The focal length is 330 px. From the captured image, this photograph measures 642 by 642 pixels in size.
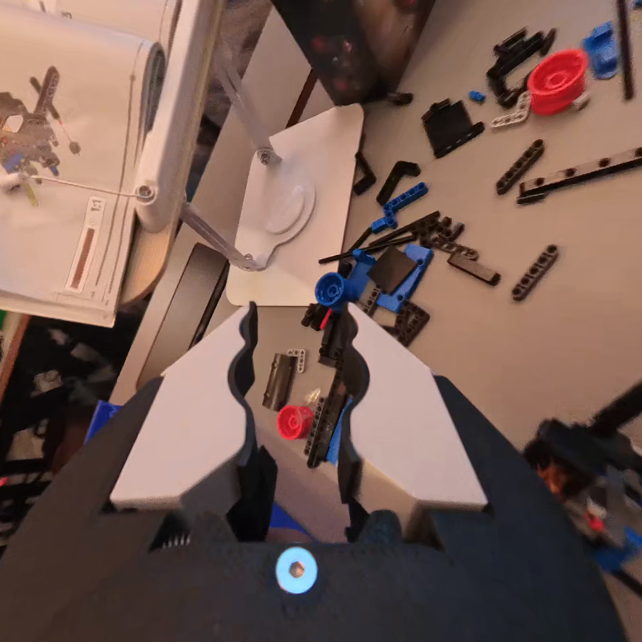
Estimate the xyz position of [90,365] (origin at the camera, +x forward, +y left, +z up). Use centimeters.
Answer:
(208.5, 155.6, -31.3)

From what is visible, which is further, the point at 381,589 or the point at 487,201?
the point at 487,201

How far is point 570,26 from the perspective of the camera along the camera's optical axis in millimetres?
267

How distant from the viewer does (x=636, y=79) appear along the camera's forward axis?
23.4cm

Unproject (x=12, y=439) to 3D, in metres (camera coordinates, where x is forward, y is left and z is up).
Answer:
(1.705, 1.763, -0.683)

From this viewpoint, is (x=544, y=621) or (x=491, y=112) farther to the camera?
(x=491, y=112)

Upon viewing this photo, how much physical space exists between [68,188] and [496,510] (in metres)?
0.267

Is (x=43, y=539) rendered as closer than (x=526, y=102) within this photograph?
Yes

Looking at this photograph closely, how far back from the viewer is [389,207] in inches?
12.04

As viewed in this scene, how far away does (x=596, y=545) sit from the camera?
15.3 cm

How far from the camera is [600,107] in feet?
0.791

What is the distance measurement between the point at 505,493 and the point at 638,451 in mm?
147

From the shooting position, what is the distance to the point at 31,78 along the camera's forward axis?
197 millimetres

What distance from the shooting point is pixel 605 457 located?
15.1cm

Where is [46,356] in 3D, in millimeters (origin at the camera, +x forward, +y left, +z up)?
(1814, 1624, -221)

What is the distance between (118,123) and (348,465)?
243 millimetres

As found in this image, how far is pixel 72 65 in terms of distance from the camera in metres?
0.199

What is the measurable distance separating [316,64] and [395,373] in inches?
13.87

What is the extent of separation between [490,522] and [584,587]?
0.046 ft

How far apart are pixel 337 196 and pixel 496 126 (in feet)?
0.466

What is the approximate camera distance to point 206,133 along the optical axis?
1877mm
